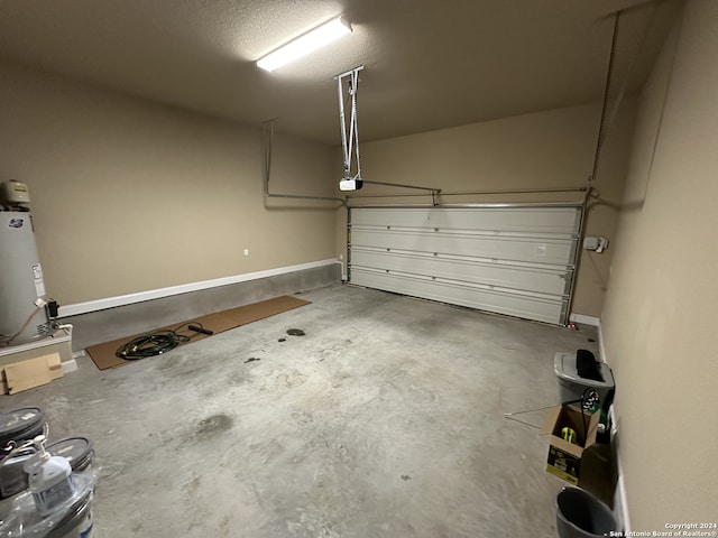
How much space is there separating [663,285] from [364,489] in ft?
6.42

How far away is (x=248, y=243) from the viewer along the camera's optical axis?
506cm

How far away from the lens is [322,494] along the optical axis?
5.34ft

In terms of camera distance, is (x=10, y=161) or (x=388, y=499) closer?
(x=388, y=499)

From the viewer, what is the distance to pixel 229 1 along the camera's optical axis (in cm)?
194

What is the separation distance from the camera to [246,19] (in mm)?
2125

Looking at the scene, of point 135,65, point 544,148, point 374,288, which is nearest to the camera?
point 135,65

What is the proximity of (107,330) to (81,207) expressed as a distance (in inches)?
58.8

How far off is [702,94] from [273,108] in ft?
13.5

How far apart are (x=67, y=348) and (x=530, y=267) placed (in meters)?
5.89

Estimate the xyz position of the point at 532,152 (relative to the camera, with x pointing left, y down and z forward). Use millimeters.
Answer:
(-2561, -1716, 4207)

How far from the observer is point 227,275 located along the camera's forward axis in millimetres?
4809

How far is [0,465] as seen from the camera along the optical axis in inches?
61.5

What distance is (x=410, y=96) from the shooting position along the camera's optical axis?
11.8 ft

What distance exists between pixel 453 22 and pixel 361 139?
12.8 ft

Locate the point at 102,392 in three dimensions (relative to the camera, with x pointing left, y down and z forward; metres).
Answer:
(2.29, 1.11, 2.54)

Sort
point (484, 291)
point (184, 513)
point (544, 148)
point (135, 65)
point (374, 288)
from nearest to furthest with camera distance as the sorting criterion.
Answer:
1. point (184, 513)
2. point (135, 65)
3. point (544, 148)
4. point (484, 291)
5. point (374, 288)

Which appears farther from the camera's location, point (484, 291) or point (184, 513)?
point (484, 291)

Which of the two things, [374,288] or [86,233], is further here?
[374,288]

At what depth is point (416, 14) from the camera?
81.1 inches

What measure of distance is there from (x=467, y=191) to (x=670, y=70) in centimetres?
289

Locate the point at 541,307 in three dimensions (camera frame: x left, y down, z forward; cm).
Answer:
(-282, 60, 440)

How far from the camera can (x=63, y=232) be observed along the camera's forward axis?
321 cm
